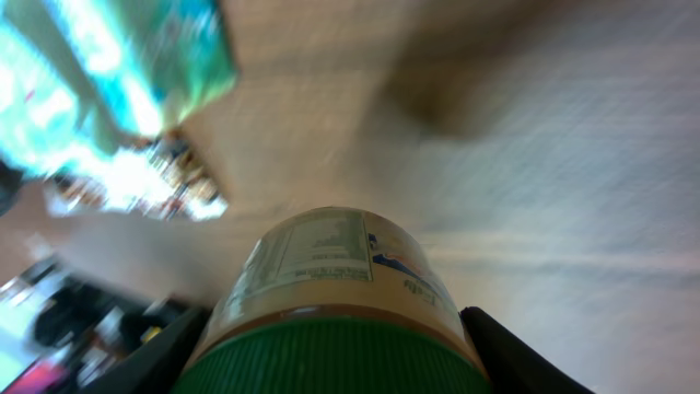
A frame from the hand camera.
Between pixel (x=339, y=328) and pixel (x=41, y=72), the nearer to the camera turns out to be pixel (x=339, y=328).
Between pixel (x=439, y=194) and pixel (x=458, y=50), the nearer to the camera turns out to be pixel (x=458, y=50).
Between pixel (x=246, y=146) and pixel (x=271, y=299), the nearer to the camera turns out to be pixel (x=271, y=299).
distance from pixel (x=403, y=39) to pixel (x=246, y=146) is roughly 0.11 m
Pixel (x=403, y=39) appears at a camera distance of 0.13 m.
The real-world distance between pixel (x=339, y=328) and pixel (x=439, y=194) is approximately 0.11 m.
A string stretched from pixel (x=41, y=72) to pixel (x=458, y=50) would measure 0.19 m.
